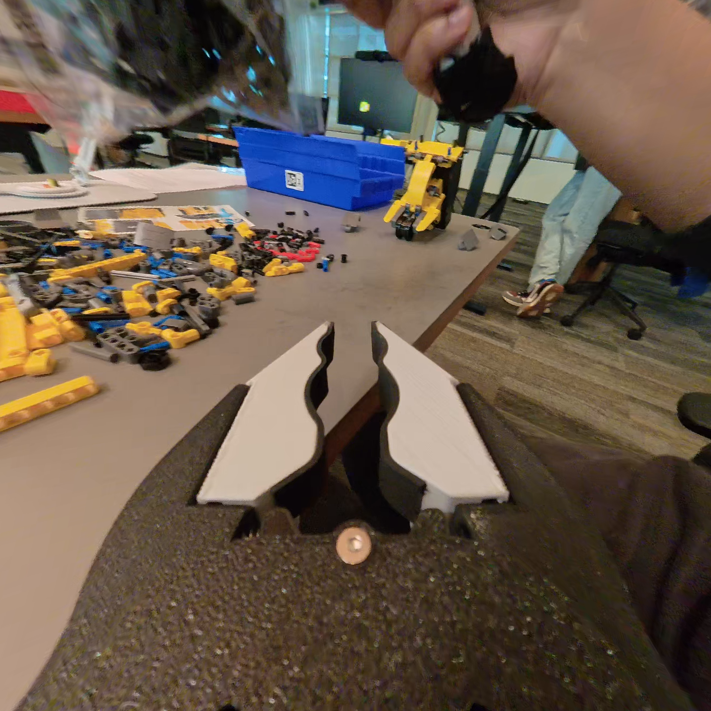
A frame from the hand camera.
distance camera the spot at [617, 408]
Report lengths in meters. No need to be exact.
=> 1.32 m.
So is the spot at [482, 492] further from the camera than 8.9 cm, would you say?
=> No.
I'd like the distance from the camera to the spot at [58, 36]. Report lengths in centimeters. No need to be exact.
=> 19 cm.
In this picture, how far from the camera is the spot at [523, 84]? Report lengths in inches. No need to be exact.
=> 8 in.
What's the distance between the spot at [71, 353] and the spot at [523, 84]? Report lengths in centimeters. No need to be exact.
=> 32 cm.
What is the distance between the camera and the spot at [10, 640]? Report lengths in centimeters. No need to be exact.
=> 8 cm.
